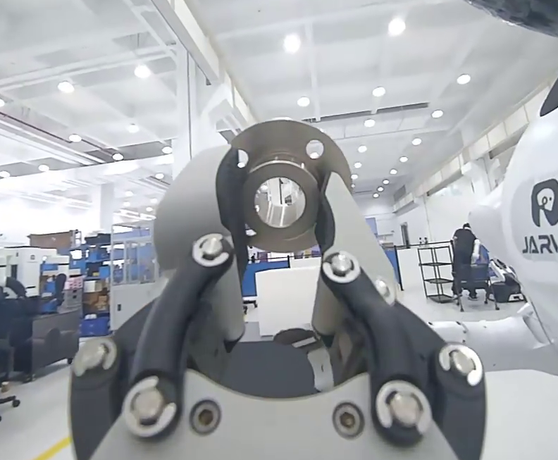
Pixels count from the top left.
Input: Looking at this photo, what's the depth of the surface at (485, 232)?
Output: About 0.48 meters
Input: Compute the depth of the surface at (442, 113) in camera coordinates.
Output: About 10.20 meters
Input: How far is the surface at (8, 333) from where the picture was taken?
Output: About 3.30 meters
